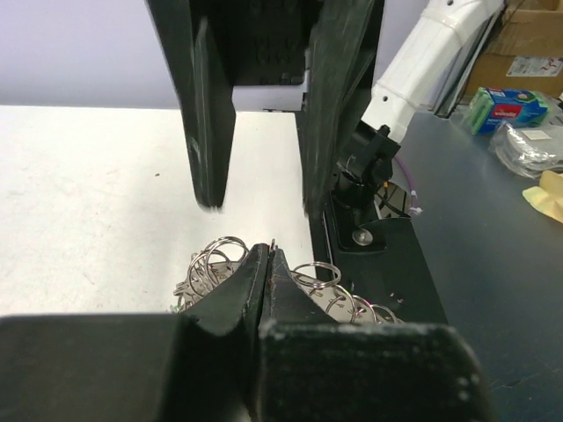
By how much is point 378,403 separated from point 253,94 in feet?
2.525

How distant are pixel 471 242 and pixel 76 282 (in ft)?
1.848

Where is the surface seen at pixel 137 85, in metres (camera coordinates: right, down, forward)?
(-0.296, -0.270, 0.716)

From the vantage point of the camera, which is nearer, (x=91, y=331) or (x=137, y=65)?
(x=91, y=331)

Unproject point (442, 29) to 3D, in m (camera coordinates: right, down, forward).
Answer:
(0.186, -0.212, 0.391)

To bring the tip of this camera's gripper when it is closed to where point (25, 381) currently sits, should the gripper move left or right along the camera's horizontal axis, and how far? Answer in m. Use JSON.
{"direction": "left", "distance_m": 0.017}

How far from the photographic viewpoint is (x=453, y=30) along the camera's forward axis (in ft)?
1.275

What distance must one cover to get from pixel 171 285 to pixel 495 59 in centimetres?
80.6

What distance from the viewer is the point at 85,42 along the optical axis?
646 mm

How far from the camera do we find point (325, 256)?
0.496 m

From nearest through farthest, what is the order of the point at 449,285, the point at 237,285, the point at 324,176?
the point at 237,285 → the point at 324,176 → the point at 449,285

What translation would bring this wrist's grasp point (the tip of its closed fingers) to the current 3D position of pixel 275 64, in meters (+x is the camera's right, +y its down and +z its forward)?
(0.003, -0.088, 0.014)

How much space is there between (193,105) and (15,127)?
0.677 metres

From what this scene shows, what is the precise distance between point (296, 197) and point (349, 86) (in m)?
0.422

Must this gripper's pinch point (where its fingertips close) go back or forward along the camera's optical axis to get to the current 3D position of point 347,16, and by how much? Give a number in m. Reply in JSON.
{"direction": "back", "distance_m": 0.031}

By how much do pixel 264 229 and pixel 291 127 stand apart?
25.8 centimetres

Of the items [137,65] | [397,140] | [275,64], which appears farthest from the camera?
[137,65]

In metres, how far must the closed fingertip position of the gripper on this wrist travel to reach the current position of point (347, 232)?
0.379

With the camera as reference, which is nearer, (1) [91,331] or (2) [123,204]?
(1) [91,331]

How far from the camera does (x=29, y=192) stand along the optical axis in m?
0.528

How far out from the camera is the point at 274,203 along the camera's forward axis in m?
0.550

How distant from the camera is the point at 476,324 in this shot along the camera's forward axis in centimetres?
44.2

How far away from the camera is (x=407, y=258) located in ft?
1.641

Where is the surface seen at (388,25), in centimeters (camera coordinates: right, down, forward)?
(20.8, -36.4, 65.6)

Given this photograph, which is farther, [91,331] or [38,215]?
[38,215]

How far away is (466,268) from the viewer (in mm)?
498

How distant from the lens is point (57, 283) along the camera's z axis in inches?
17.14
